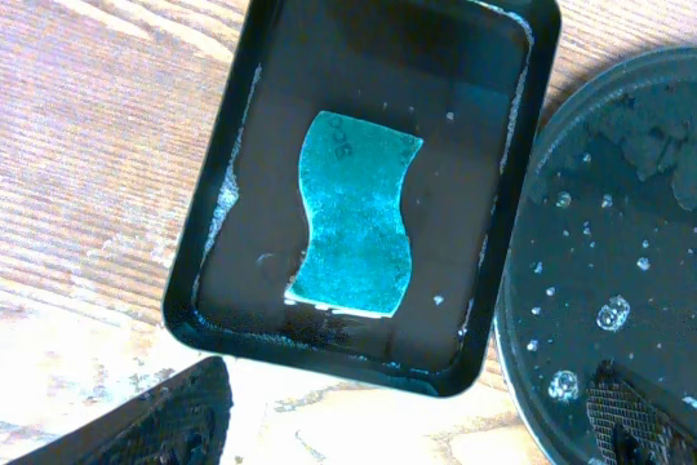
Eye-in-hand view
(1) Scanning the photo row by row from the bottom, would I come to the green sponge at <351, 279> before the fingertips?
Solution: No.
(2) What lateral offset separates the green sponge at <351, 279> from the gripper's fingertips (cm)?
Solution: From here, 3.9cm to the left.
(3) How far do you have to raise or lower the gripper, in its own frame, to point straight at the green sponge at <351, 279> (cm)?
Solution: You'd move 7.5cm down.
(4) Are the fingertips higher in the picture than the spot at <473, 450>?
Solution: Yes.
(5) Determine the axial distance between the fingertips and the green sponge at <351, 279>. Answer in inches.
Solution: The green sponge at <351, 279> is 6.4in ahead.
